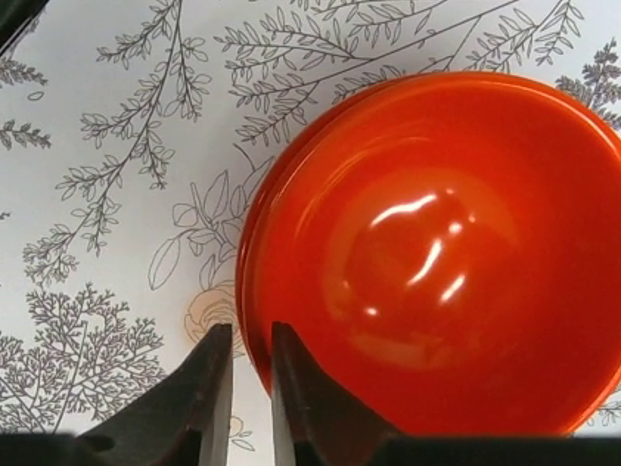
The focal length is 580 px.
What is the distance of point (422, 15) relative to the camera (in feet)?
0.683

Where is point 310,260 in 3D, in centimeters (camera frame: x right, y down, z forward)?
(0.0, 0.8, 17.6)

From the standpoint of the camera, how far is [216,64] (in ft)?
0.640

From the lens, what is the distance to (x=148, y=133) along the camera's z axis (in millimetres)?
194

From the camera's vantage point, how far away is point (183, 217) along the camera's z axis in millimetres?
203

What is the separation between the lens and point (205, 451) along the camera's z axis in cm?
7.8

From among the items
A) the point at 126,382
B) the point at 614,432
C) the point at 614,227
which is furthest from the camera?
the point at 614,432

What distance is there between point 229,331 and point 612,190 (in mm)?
106

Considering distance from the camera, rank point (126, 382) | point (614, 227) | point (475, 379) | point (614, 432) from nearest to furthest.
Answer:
point (614, 227) < point (475, 379) < point (126, 382) < point (614, 432)

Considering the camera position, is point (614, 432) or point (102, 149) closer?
point (102, 149)

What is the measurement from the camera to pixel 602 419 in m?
0.264

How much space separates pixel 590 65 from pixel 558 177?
8.5 centimetres

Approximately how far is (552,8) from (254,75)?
0.110m

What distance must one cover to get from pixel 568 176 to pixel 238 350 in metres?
0.126

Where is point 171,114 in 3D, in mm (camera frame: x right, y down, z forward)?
(-47, -40, 195)

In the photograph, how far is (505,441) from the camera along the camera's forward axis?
0.035m

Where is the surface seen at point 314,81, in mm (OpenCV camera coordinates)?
(1, -52, 204)

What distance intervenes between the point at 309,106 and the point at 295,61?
16 millimetres

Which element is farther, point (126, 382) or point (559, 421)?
point (126, 382)

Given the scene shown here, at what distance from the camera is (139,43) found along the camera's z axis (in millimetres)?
188

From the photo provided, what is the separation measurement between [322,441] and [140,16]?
159mm

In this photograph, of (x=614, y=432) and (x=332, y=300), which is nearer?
(x=332, y=300)

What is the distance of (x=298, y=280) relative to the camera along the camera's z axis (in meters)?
0.175
